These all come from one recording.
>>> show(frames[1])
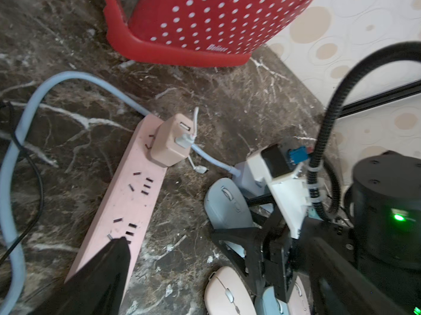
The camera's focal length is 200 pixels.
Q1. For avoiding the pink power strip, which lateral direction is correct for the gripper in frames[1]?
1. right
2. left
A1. 1. right

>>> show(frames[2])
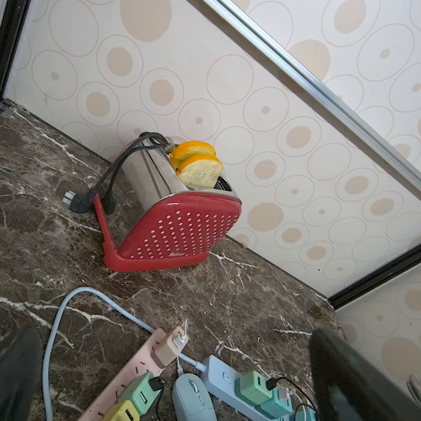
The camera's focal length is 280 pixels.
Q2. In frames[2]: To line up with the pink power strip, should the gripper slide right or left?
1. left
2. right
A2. 1. left

